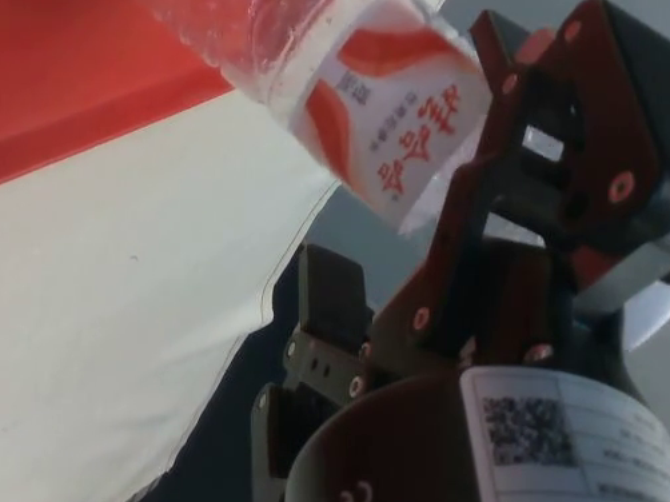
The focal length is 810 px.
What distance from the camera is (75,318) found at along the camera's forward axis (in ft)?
1.711

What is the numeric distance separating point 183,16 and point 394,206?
3.69 inches

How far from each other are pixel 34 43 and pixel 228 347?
62.5 cm

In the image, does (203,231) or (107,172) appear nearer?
(107,172)

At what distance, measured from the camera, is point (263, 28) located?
24.6 centimetres

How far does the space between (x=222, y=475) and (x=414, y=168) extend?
959 mm

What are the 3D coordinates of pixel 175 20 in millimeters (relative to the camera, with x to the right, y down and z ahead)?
(-52, -76, 267)

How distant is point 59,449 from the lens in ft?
2.262

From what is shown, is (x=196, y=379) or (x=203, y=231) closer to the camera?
(x=203, y=231)

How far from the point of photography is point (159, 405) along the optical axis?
846mm

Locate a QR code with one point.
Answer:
[526, 431]

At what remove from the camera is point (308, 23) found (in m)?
0.240

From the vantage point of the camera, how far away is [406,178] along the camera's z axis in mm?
236

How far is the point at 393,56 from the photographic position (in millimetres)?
232

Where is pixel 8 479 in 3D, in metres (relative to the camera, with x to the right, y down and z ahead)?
(-0.261, 0.183, 0.645)

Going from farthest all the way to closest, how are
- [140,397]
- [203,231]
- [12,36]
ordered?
[140,397], [203,231], [12,36]

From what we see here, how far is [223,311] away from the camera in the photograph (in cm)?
77.8

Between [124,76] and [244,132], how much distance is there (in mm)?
160
